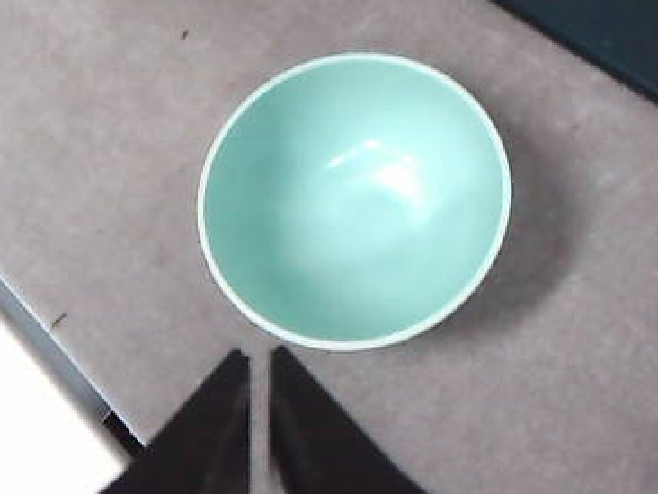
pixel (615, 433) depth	32cm
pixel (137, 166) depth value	39cm
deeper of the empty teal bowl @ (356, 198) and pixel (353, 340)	the empty teal bowl @ (356, 198)
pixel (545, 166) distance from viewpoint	36cm
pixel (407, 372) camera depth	34cm
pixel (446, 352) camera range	34cm
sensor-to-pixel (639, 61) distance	36cm
